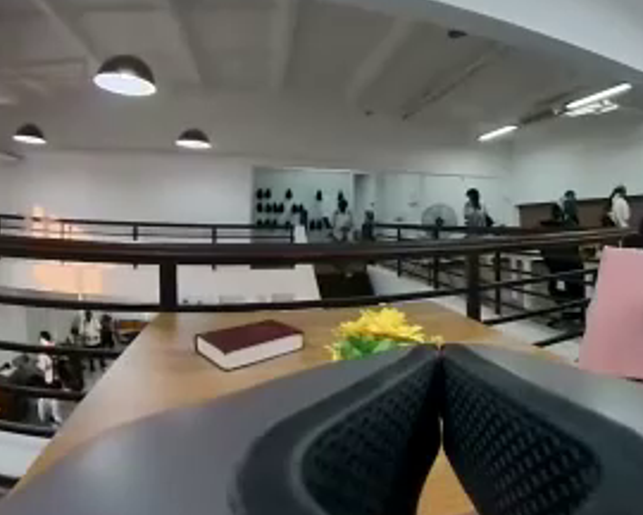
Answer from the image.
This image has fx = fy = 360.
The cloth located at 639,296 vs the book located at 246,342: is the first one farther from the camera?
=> no
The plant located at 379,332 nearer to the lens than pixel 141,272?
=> yes
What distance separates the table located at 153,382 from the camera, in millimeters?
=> 739 millimeters
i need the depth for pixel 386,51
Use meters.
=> 4.043 meters
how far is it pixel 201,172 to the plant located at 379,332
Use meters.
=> 5.847 meters
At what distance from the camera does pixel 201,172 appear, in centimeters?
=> 587.9 centimeters
